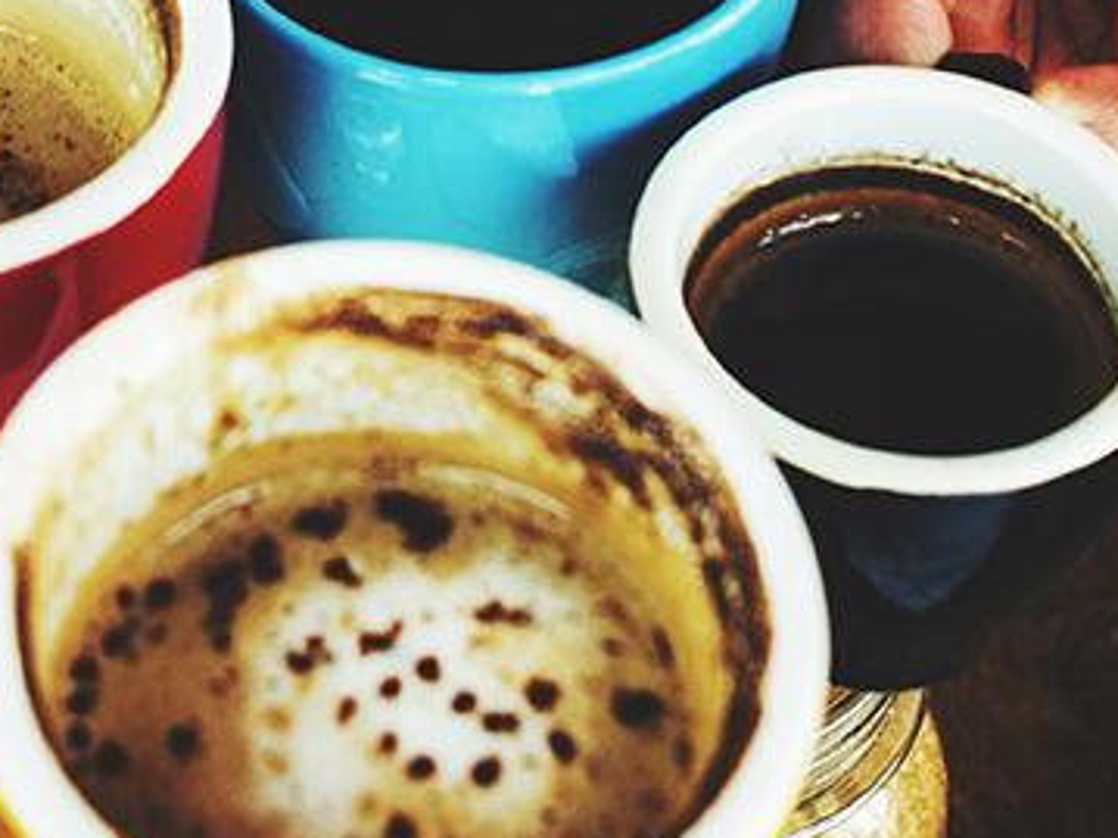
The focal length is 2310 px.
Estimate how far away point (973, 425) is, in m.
0.29
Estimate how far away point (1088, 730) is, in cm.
36.8
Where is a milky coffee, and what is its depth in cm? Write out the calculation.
Position in the image: (387, 696)
Endpoints: (45, 658), (717, 733)
Span in the image = sqrt((717 - 45)**2 + (733 - 658)**2) = 676 px
True span ~ 7.7 cm
Depth = focal length * true span / span in the image = 2310 * 7.7 / 676 = 26.3 cm
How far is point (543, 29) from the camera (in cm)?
33.3
